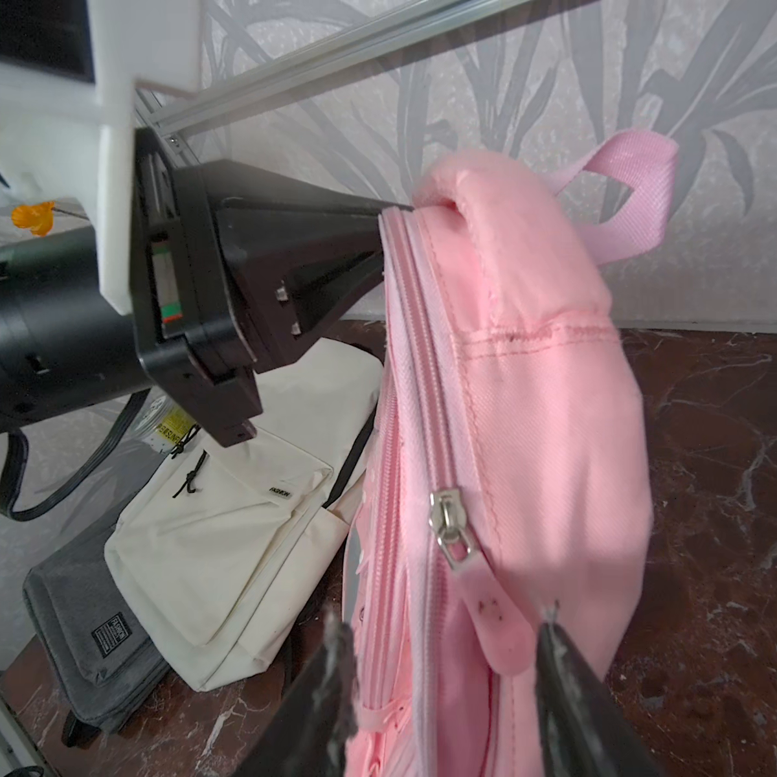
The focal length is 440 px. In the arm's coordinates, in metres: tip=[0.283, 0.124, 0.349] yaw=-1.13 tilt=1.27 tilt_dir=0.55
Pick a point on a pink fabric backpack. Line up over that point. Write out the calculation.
Pink fabric backpack: pixel (502, 522)
Spot straight below the gripper: (481, 677)
Gap right in the picture ~ 0.013 m
Gap up in the picture ~ 0.032 m
Picture right, in the arm's axes = (cos(yaw), sin(yaw)) = (cos(-1.13), sin(-1.13)) = (0.427, -0.904)
Picture up, in the arm's axes = (-sin(yaw), cos(yaw)) = (0.904, 0.427)
Move = gap right * picture right + gap up * picture up = 0.013 * (0.427, -0.904) + 0.032 * (0.904, 0.427) = (0.034, 0.002) m
Goal = tip + move = (0.283, 0.124) + (0.034, 0.002) = (0.317, 0.126) m
Length of the move = sqrt(0.034**2 + 0.002**2) = 0.034 m
Lined up before moving (within 0.02 m)? 0.034 >= 0.02, so no
